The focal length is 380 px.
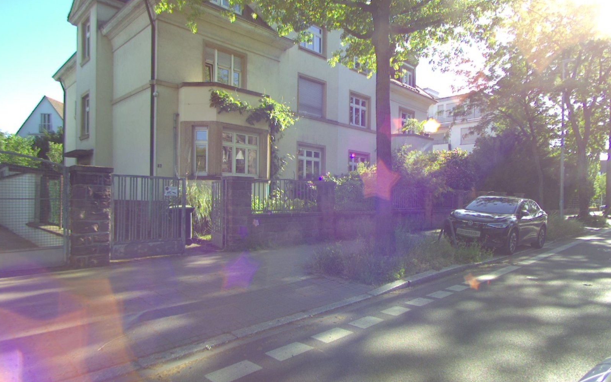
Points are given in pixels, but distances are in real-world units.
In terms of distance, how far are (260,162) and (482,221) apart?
7998mm

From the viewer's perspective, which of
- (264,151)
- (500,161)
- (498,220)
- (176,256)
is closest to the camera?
(176,256)

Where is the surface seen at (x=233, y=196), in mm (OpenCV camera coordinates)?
(-1777, 136, 9159)

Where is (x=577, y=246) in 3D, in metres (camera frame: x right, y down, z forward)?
(8.77, 1.74, 12.78)

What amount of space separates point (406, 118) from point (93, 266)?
2233 cm

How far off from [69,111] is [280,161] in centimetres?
1302

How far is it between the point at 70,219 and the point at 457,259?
8.21 m

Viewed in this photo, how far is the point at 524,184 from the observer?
26.9 metres

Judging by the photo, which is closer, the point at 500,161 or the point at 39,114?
the point at 500,161

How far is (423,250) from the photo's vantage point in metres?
8.72

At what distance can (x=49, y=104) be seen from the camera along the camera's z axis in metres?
51.2

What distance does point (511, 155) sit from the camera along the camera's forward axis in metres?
27.5

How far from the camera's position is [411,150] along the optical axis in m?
23.5

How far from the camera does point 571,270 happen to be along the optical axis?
8.51 metres

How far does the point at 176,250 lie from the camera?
323 inches

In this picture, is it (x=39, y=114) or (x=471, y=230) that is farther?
(x=39, y=114)

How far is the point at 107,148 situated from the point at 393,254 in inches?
518

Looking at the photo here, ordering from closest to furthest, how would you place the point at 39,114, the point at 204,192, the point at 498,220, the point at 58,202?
the point at 58,202 < the point at 498,220 < the point at 204,192 < the point at 39,114

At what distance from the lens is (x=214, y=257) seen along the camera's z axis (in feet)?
26.2

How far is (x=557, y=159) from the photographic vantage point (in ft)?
91.2

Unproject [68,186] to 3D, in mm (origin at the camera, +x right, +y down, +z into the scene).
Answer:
(-4347, -90, 6669)

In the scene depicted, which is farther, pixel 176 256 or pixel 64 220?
pixel 176 256

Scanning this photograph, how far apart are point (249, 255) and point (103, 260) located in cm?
295
